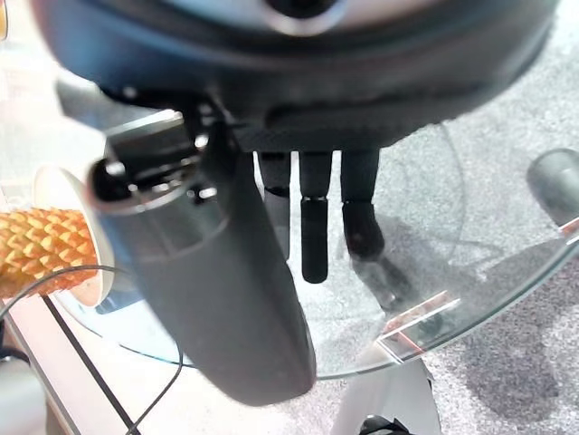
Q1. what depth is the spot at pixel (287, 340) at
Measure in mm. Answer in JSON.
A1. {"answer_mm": 69}

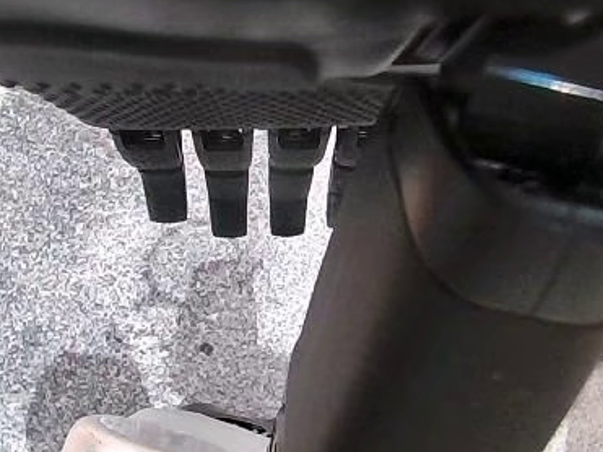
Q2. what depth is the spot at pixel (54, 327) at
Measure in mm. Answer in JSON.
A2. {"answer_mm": 454}

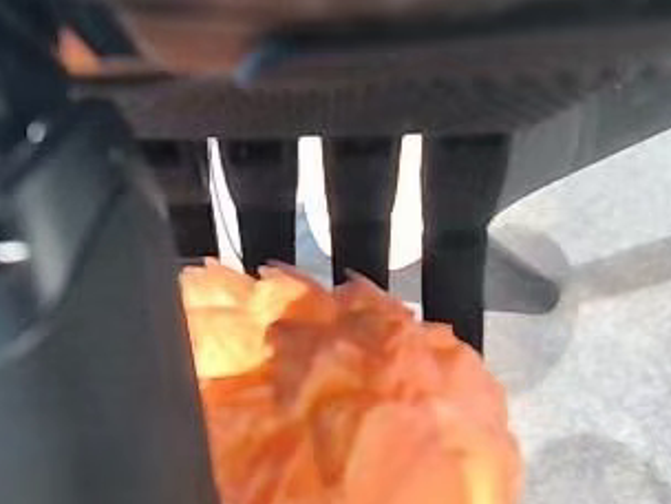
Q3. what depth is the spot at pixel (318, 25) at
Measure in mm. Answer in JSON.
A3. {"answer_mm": 52}

